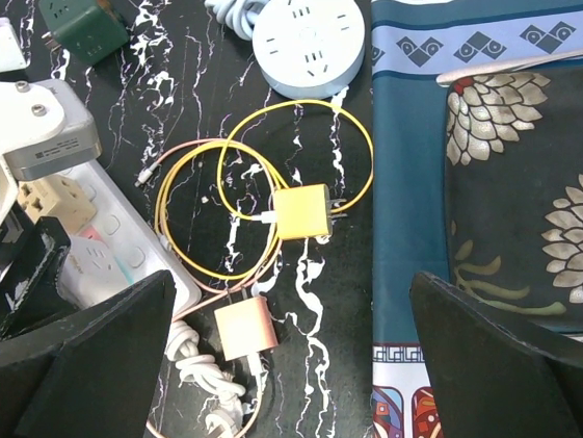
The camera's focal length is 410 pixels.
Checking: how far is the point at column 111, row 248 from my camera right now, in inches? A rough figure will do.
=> 14
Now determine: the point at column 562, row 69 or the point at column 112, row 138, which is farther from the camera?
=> point at column 112, row 138
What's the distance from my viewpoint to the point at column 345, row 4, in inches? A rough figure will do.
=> 14
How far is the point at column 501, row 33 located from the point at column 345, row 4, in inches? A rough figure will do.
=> 5
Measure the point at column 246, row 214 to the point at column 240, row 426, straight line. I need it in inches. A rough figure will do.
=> 7
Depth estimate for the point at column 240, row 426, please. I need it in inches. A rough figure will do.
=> 12
